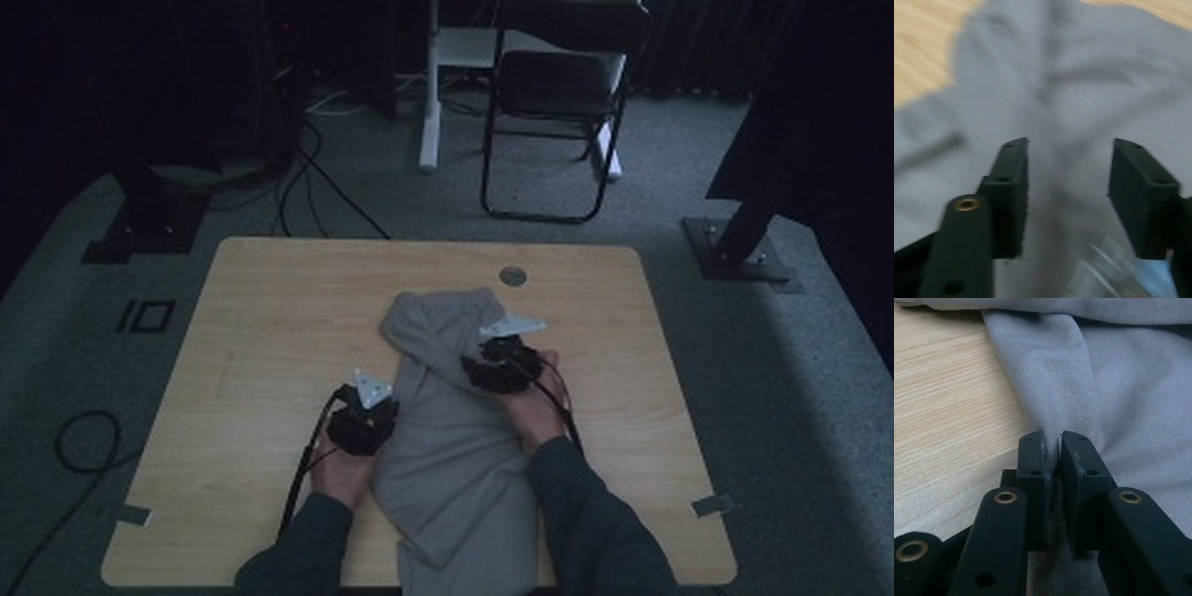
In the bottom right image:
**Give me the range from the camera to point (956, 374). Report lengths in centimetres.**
About 14 cm.

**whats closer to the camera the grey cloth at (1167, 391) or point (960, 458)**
Point (960, 458).

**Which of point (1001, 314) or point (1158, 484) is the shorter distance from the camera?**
Point (1158, 484).

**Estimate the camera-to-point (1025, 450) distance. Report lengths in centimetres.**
About 9 cm.

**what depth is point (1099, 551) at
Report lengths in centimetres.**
About 8 cm.

